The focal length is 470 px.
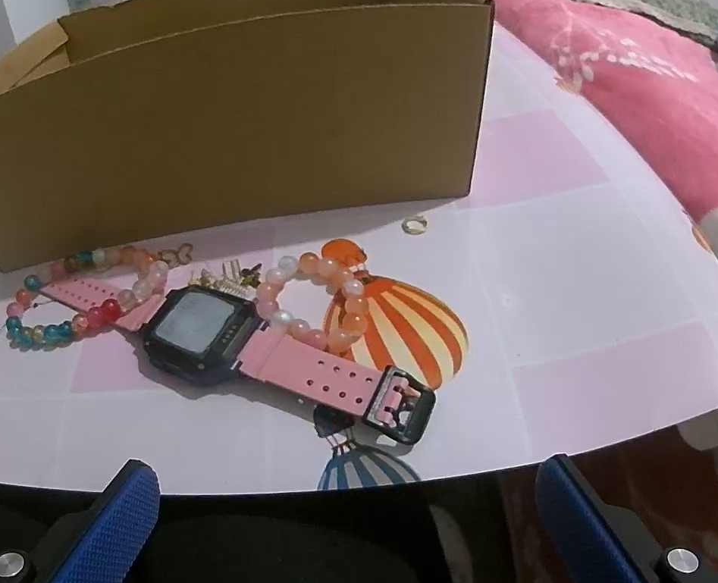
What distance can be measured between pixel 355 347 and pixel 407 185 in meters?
0.094

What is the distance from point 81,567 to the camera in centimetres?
6.2

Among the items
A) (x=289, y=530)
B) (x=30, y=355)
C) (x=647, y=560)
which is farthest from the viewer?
(x=30, y=355)

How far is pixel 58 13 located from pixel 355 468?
5.833ft

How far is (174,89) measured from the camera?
0.564 ft

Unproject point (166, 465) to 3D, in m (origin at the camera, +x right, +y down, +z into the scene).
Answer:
(-0.071, 0.063, 0.151)

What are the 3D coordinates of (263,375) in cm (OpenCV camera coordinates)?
(-3.5, 3.1, 16.7)

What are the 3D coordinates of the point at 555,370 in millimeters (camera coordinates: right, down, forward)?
(72, 28, 158)

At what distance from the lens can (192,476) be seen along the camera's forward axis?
0.148 meters

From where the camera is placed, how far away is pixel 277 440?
15.5cm

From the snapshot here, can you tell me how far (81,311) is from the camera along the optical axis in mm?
205

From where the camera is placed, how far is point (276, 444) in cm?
15.5

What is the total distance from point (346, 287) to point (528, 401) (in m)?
0.090

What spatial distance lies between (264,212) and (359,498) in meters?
0.151

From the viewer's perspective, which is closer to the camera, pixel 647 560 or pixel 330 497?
pixel 647 560

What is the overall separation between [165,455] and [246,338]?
0.056 m

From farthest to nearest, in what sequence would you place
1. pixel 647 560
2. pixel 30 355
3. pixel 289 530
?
pixel 30 355 → pixel 289 530 → pixel 647 560

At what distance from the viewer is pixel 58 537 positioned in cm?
6.6

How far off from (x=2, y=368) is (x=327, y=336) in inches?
7.00

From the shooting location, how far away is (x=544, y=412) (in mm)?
148

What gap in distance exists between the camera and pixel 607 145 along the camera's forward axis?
240 millimetres

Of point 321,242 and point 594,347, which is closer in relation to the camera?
point 594,347
